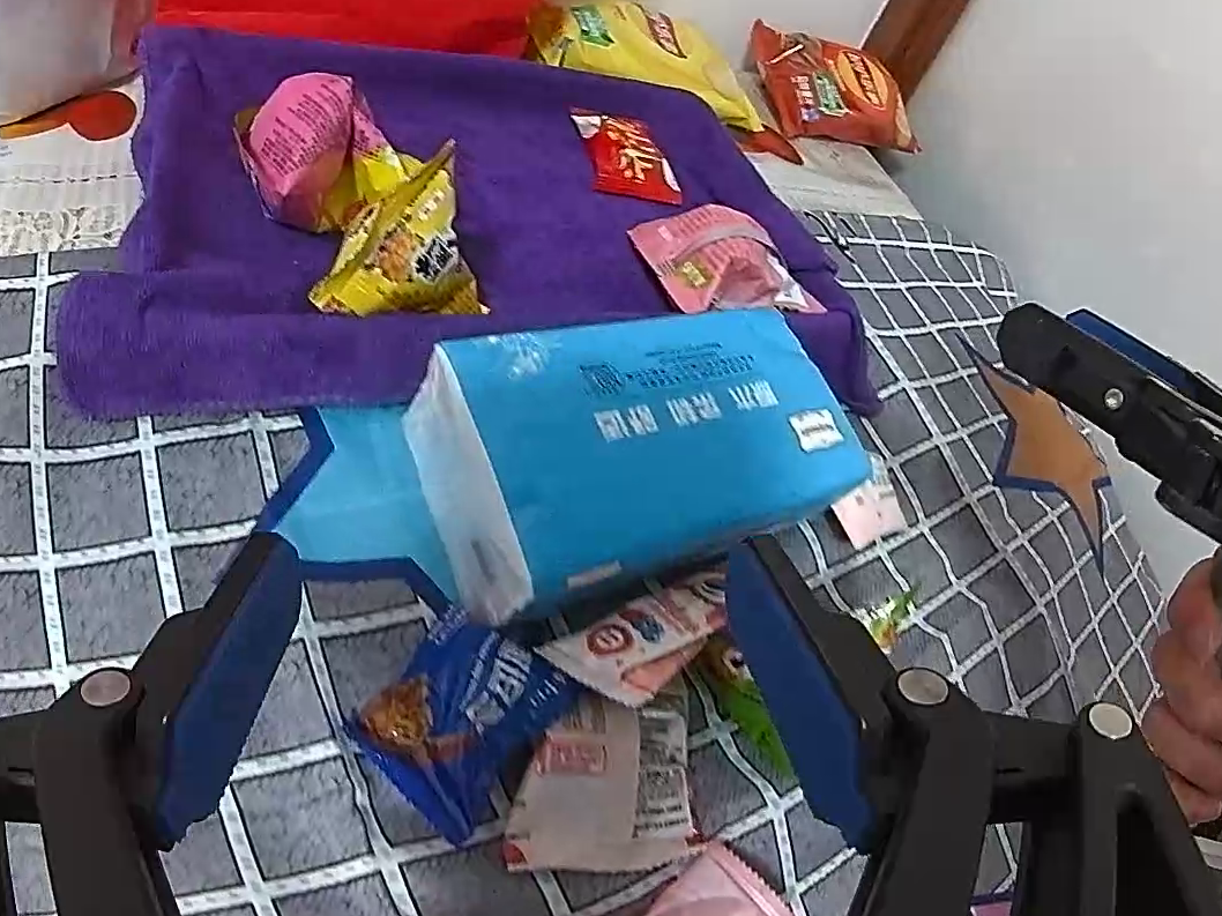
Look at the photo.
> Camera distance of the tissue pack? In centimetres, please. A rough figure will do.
Roughly 21 centimeters.
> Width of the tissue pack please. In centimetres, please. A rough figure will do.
Best guess: 8 centimeters.
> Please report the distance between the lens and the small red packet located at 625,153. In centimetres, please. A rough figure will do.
It's roughly 39 centimeters from the lens.
